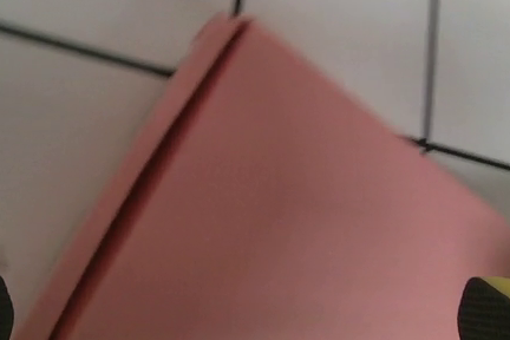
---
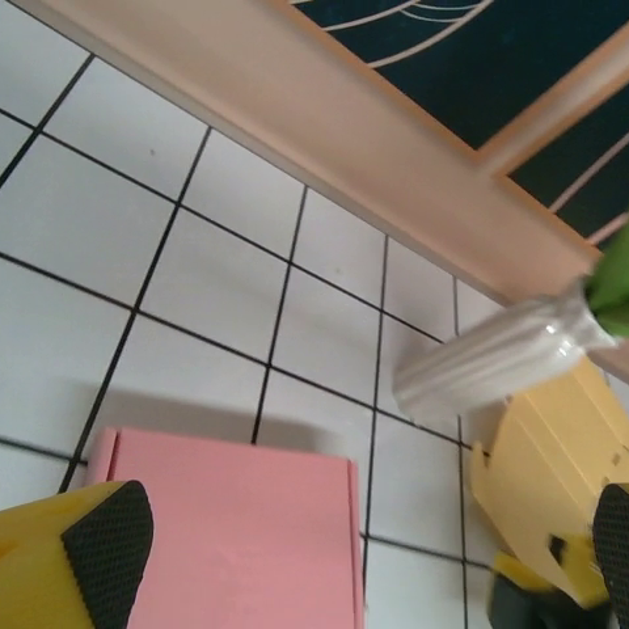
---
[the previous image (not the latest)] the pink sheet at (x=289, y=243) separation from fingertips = 7 cm
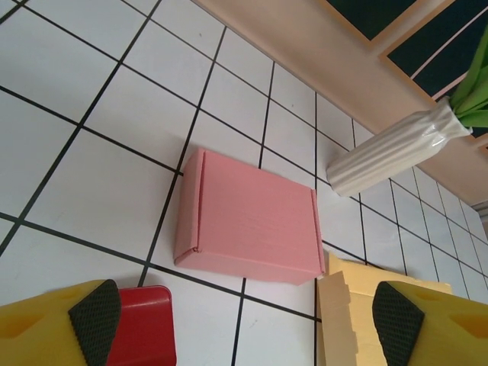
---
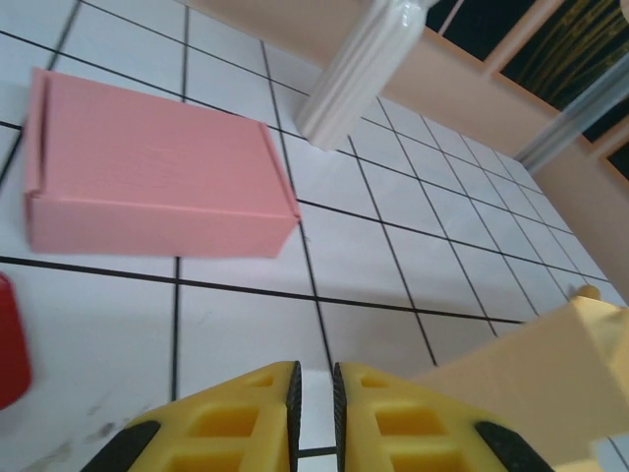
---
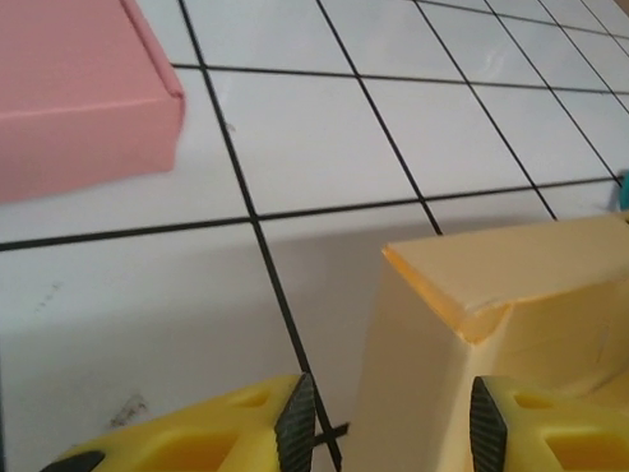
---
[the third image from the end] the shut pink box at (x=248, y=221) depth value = 29 cm
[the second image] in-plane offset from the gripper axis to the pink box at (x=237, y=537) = left: 7 cm and down: 15 cm
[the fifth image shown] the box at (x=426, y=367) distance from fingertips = 3 cm
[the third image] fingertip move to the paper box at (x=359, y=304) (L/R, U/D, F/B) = right: 15 cm, down: 24 cm and forward: 21 cm
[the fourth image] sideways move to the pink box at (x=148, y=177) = left: 9 cm
